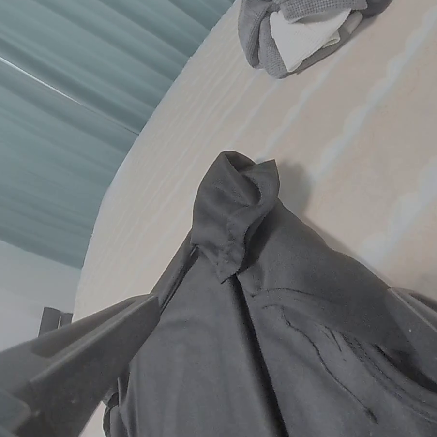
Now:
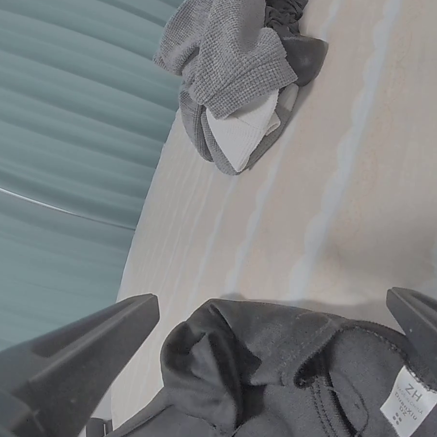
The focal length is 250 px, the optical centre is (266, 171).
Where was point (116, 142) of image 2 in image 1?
[143, 45]
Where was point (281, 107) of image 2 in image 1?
[344, 28]
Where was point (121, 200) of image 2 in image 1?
[131, 103]
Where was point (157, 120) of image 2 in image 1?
[186, 34]
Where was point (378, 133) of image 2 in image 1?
[424, 57]
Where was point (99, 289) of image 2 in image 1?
[91, 188]
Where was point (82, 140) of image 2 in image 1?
[109, 35]
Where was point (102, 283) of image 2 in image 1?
[95, 182]
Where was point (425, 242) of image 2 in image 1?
out of view
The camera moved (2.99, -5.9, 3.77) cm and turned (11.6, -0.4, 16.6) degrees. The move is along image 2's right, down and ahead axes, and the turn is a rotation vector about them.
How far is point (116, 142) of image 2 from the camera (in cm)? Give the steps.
Same point in image 1: (143, 45)
Lens distortion: too large to triangulate
Estimated depth ≈ 128.1 cm
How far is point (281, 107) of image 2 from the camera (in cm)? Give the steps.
Same point in image 1: (344, 28)
Lens distortion: too large to triangulate
Estimated depth ≈ 21.2 cm
